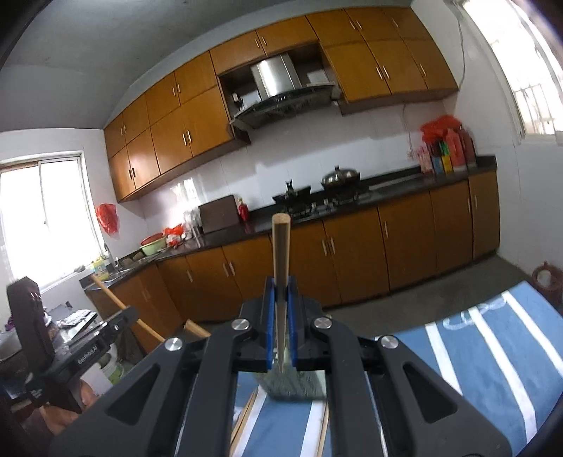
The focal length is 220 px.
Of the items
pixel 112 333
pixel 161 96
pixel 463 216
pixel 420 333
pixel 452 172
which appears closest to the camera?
pixel 112 333

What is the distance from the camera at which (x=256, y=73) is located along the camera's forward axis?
1.446 metres

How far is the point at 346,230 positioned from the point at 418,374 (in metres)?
1.392

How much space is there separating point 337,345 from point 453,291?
168.3 centimetres

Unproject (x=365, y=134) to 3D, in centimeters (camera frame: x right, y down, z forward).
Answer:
(75.6, -84.4, 169.8)

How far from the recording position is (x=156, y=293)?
1.648 m

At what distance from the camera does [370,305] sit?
1.451 metres

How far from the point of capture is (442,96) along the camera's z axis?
1287 millimetres

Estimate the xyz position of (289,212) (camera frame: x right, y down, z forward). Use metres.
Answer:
(0.064, -0.133, 1.689)

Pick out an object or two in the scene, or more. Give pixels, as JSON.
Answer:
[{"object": "cloth", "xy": [492, 351]}]

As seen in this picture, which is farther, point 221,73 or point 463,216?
point 221,73

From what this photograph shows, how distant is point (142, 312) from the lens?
1435 millimetres

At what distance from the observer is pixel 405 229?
1.301 metres

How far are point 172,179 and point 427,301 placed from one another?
8.572ft

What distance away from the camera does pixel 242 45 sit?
1.322 m

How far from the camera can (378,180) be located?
1.759 metres

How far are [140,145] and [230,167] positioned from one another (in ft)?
3.238

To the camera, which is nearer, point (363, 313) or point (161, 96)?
point (363, 313)
